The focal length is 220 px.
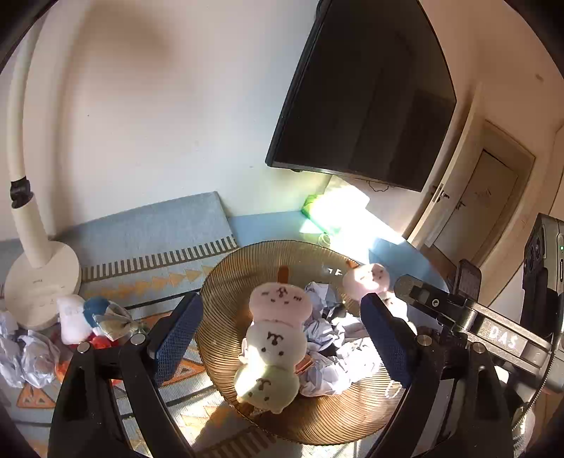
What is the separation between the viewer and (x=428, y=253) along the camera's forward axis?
9.420ft

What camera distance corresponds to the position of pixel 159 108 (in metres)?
0.235

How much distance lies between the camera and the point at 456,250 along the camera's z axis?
2.745 meters

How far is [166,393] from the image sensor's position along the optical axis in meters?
0.152

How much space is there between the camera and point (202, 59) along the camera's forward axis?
0.220 metres

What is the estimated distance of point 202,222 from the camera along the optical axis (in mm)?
364

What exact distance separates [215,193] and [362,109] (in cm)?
31.7

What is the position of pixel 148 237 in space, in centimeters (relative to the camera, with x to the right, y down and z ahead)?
(-21.1, 0.4, 30.6)

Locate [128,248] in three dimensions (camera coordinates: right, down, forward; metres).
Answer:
(-0.235, 0.021, 0.279)

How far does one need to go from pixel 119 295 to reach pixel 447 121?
1201 millimetres

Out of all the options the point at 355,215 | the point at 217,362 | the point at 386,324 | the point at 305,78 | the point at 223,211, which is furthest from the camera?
the point at 355,215

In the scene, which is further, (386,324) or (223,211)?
(223,211)

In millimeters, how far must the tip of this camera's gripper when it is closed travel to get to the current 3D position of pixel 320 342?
133

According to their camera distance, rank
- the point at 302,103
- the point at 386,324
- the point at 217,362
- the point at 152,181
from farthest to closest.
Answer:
the point at 152,181
the point at 302,103
the point at 217,362
the point at 386,324

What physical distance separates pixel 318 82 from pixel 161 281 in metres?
0.357

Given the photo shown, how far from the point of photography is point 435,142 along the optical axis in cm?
66.8

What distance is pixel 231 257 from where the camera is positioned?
250 mm

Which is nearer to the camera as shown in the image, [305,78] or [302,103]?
[305,78]

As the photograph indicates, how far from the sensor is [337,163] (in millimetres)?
387

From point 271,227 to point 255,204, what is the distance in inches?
2.46

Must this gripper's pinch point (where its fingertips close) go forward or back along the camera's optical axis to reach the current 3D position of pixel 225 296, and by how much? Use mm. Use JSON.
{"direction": "forward", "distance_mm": 107}

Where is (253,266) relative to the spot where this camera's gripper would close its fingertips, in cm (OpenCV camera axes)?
(-3.4, 0.6, 15.0)

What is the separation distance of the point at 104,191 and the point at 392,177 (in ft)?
2.298

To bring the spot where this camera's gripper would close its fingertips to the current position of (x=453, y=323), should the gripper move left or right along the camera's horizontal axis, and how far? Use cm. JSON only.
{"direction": "right", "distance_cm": 10.0}

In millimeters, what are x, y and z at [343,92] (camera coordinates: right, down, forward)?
(103, -229, 283)

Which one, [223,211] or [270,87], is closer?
[270,87]

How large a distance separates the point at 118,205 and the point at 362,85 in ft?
1.506
